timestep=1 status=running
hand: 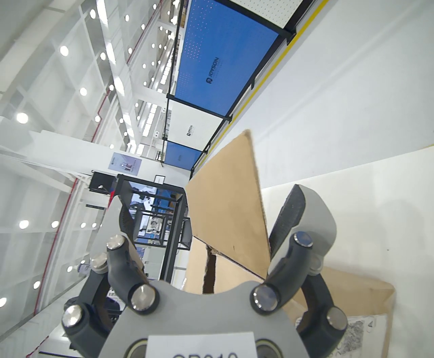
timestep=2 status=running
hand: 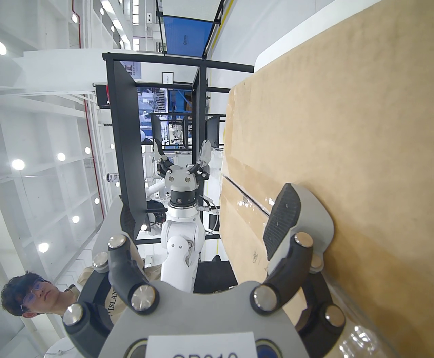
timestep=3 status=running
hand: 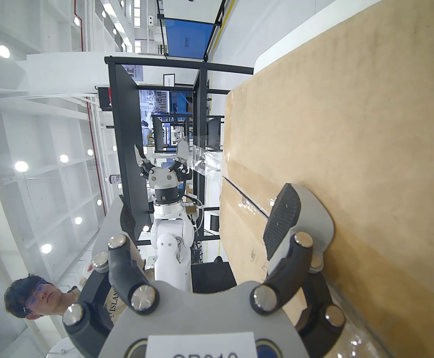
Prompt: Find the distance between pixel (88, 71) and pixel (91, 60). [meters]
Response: Around 0.22 meters, point to point.

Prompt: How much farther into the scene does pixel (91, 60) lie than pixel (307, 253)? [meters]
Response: Just about 2.97 meters.

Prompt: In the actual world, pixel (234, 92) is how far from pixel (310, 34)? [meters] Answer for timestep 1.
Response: My estimate is 1.28 meters.

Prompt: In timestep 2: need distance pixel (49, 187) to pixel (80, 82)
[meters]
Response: It comes to 2.48 meters.

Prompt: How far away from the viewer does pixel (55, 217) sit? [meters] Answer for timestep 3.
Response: It's roughly 3.73 meters from the lens.

